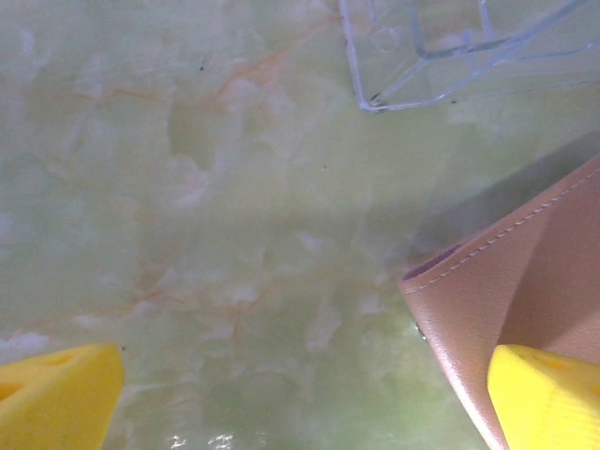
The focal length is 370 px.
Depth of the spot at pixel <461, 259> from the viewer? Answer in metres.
Along the camera's viewing axis, the spot at pixel <461, 259> is 0.094 metres out.
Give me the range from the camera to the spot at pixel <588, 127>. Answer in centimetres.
The range from the camera to the spot at pixel <588, 127> is 10.9 centimetres.
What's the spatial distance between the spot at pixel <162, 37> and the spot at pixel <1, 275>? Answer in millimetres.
From the spot at pixel <162, 37> to the spot at pixel <1, 275> it is 78 millimetres.
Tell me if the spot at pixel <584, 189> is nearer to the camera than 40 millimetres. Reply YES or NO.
NO
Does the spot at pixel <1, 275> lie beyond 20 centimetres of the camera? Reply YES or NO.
NO
